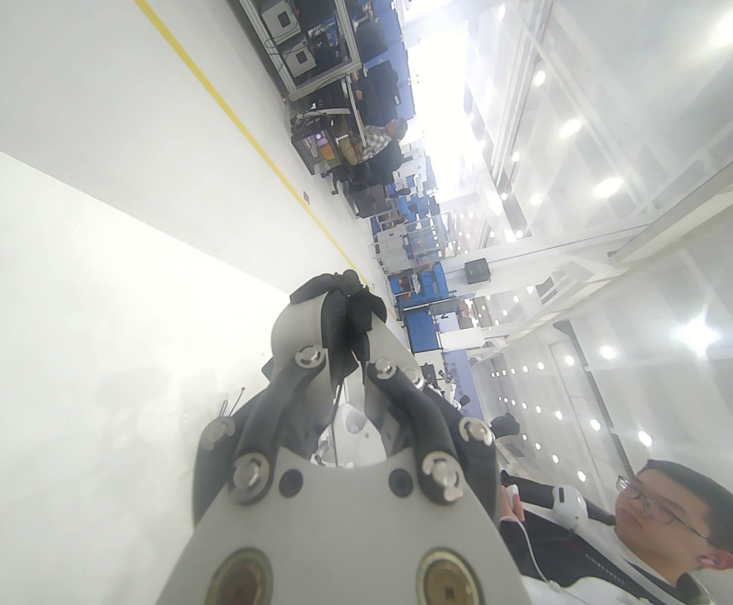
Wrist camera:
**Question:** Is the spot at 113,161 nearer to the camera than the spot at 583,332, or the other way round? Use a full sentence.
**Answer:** Of the spot at 583,332 and the spot at 113,161, nearest the camera position is the spot at 113,161.

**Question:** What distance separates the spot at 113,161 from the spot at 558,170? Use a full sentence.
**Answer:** A string stretched from the spot at 113,161 to the spot at 558,170 would measure 9.61m.

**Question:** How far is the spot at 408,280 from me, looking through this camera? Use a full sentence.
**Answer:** The range from the camera to the spot at 408,280 is 6.89m.

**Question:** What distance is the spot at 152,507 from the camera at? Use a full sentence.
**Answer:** From the look of it, the spot at 152,507 is 0.32m from the camera.

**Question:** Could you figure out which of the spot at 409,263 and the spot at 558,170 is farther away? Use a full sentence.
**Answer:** In terms of distance to the camera, between the spot at 409,263 and the spot at 558,170 the larger belongs to the spot at 558,170.

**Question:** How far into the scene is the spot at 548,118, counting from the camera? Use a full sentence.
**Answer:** The depth at the spot at 548,118 is 6.73m.

